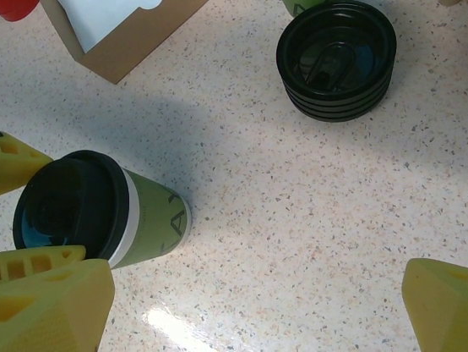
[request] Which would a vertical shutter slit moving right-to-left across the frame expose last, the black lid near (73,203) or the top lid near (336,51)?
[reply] The black lid.
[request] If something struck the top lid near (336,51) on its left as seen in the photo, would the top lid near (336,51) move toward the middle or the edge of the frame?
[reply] The edge.
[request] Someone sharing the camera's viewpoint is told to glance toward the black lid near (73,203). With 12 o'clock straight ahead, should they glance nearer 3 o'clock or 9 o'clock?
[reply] 9 o'clock.
